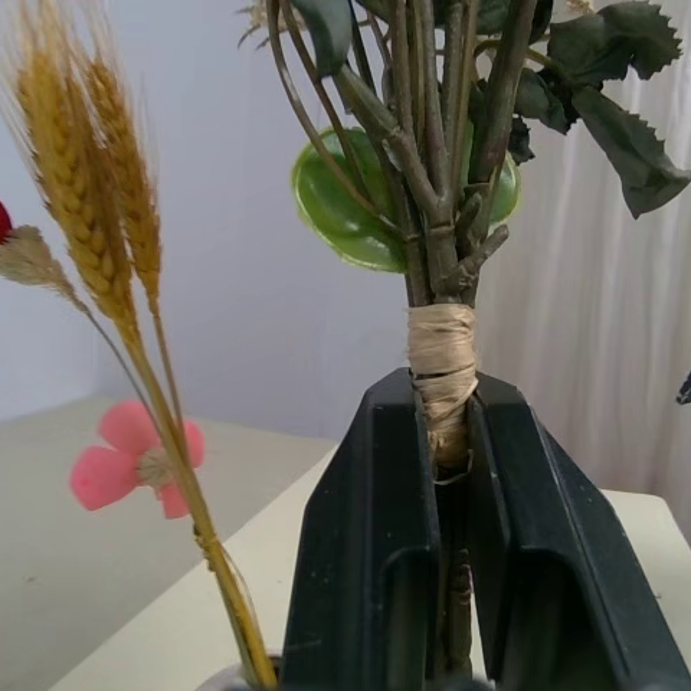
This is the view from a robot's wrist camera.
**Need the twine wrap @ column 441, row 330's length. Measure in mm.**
25 mm.

